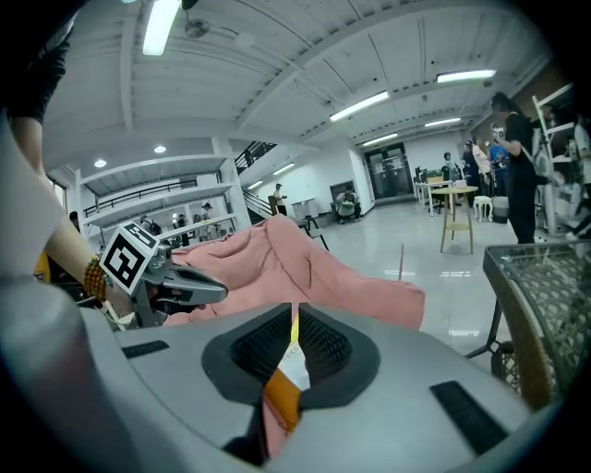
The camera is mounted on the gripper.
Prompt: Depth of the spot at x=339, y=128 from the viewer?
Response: 358.6cm

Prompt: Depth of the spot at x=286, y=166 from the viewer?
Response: 556.7cm

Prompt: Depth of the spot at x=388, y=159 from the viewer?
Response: 481.7cm

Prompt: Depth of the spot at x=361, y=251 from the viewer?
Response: 202.7cm

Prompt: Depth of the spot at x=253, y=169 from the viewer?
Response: 549.0cm

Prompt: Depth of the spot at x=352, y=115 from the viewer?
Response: 248.7cm

